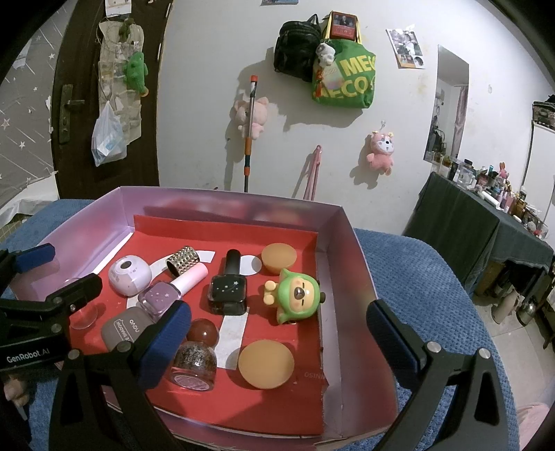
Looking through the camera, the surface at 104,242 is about 23 cm away.
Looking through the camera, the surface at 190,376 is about 10 cm away.
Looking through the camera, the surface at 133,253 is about 23 cm away.
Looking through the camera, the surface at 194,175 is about 129 cm away.
